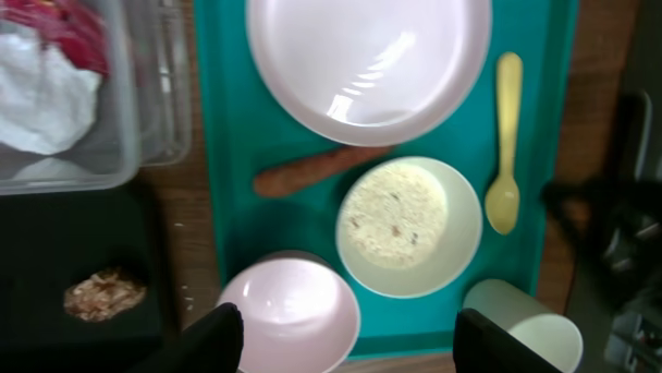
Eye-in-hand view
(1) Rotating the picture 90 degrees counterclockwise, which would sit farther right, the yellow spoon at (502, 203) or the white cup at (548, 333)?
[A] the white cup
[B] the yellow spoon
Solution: A
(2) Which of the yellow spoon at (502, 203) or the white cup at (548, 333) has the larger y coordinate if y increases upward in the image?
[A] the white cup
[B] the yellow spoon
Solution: B
